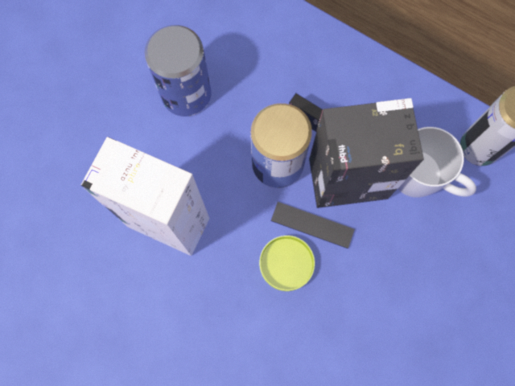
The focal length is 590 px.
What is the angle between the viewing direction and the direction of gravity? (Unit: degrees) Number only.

14

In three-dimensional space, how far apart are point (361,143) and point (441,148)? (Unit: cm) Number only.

18.5

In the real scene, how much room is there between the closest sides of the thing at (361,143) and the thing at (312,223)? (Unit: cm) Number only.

0.9

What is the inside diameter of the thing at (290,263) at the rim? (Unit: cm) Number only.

6.3

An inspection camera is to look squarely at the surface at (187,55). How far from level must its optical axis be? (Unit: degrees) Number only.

90

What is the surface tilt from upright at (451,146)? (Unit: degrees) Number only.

1

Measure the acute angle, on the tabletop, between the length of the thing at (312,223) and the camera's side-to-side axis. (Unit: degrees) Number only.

20

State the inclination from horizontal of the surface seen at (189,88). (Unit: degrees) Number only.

90

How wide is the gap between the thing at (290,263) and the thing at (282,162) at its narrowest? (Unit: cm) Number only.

6.3

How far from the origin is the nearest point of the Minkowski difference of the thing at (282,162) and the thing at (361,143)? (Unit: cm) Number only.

0.7

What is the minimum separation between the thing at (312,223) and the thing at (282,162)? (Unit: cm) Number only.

1.7

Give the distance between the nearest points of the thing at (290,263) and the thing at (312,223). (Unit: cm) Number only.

1.2

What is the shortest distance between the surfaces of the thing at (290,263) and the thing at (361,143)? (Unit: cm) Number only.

4.7

